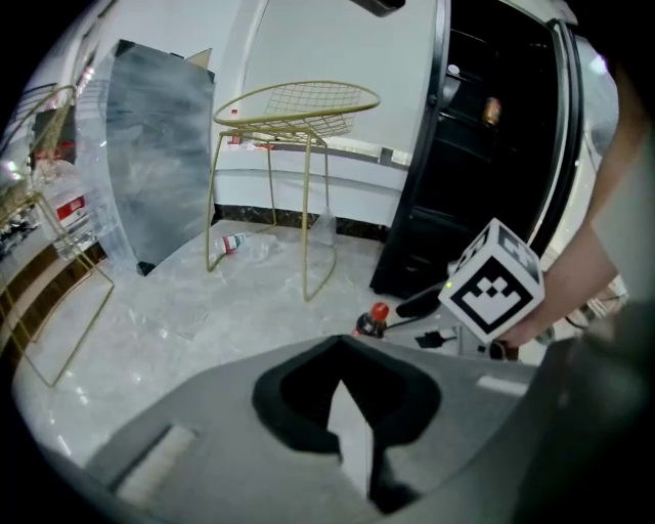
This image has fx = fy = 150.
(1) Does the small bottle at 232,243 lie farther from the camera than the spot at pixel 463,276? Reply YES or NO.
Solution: YES
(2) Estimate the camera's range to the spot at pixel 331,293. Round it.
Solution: Looks like 20 in.
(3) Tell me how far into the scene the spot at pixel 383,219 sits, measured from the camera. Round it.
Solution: Roughly 32 in.
